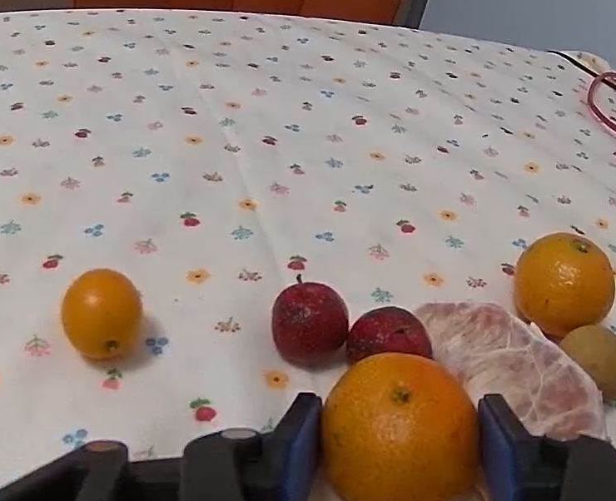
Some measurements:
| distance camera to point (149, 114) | 29.8 cm. |
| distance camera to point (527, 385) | 17.8 cm. |
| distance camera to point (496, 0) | 153.1 cm. |
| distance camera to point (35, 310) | 19.0 cm. |
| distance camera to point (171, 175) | 26.1 cm. |
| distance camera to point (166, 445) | 16.2 cm. |
